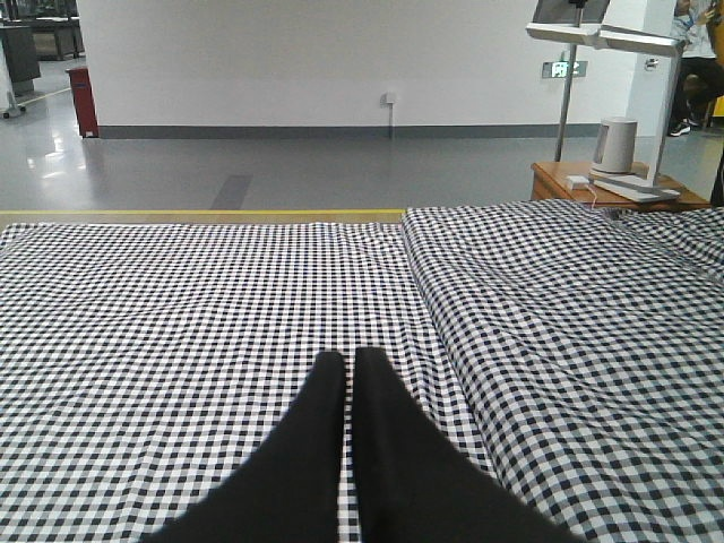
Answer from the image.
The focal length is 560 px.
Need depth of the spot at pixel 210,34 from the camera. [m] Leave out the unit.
4.16
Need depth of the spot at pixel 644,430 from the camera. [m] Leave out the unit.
0.64
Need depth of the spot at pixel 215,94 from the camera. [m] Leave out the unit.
4.34
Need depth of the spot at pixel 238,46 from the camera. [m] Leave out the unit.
4.20
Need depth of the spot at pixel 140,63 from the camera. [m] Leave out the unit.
4.24
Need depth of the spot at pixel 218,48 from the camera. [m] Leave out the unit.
4.20
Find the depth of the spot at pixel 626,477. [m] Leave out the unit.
0.58
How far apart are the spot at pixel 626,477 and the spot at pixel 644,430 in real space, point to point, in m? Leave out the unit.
0.09
